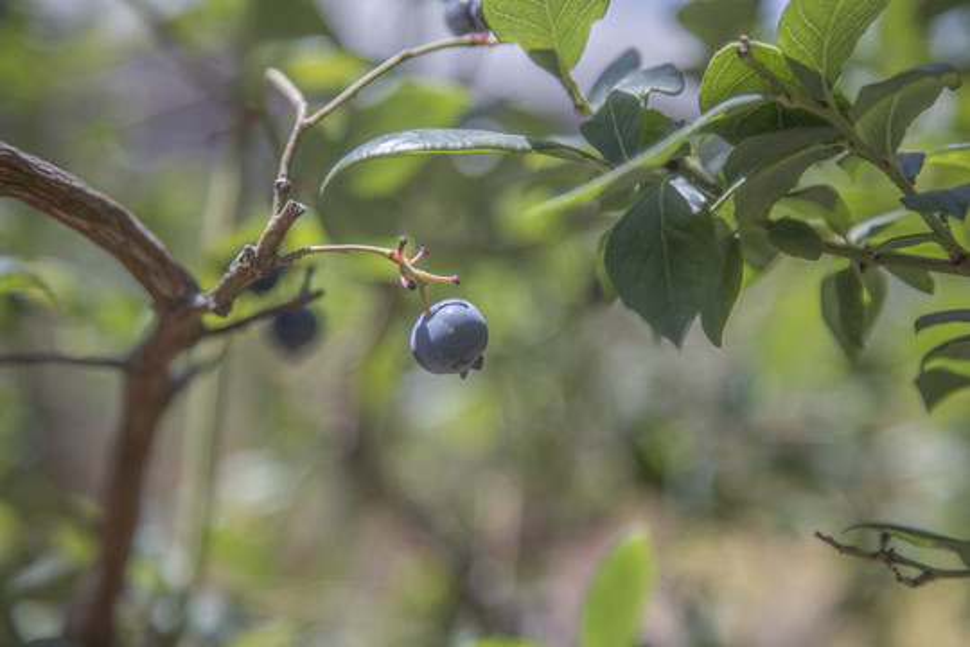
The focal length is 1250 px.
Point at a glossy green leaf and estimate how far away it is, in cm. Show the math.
Position in the image: (453, 146)
Edge pixels: (335, 164), (600, 160)
Size in the image = √((600 - 335)² + (164 - 160)²) = 265 px
Physical size ≈ 4.3 cm
Distance = focal length × physical size / size in the image = 1250 × 4.3 / 265 = 20.3 cm
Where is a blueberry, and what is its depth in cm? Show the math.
Position in the image: (449, 338)
Edge pixels: (419, 363), (478, 311)
Size in the image = √((478 - 419)² + (363 - 311)²) = 79 px
Physical size ≈ 1.5 cm
Distance = focal length × physical size / size in the image = 1250 × 1.5 / 79 = 23.7 cm
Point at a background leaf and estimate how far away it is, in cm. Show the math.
Position in the image: (663, 259)
Edge pixels: (660, 184), (670, 340)
Size in the image = √((670 - 660)² + (340 - 184)²) = 156 px
Physical size ≈ 2.6 cm
Distance = focal length × physical size / size in the image = 1250 × 2.6 / 156 = 20.8 cm
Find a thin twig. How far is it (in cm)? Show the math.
Position in the image: (266, 313)
Edge pixels: (205, 335), (322, 292)
Size in the image = √((322 - 205)² + (335 - 292)²) = 125 px
Physical size ≈ 2.3 cm
Distance = focal length × physical size / size in the image = 1250 × 2.3 / 125 = 23.0 cm
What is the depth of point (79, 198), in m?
0.219
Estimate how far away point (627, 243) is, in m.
0.208
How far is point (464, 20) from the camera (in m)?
0.256
